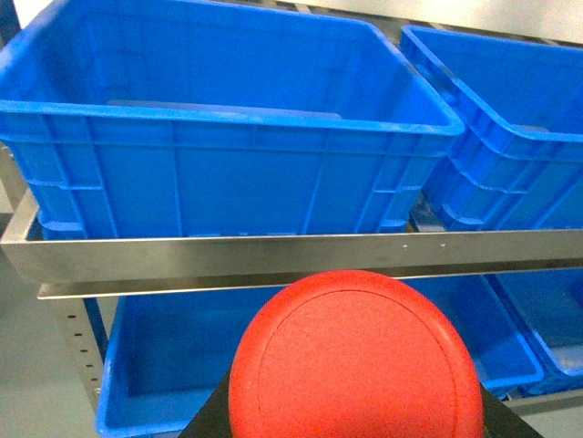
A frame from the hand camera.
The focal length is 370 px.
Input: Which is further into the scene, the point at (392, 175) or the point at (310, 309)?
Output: the point at (392, 175)
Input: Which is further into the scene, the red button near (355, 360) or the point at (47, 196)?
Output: the point at (47, 196)
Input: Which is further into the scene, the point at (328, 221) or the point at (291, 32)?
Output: the point at (291, 32)
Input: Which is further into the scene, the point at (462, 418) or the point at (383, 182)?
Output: the point at (383, 182)
